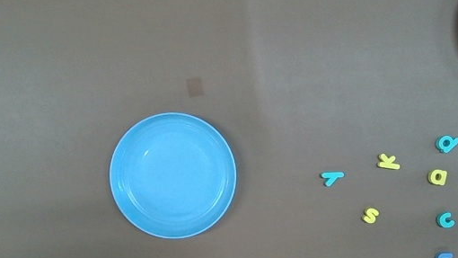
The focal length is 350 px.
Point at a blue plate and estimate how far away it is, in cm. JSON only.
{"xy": [173, 169], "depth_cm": 56.4}
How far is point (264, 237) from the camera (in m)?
0.572
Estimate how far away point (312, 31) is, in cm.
55.1
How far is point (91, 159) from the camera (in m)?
0.570
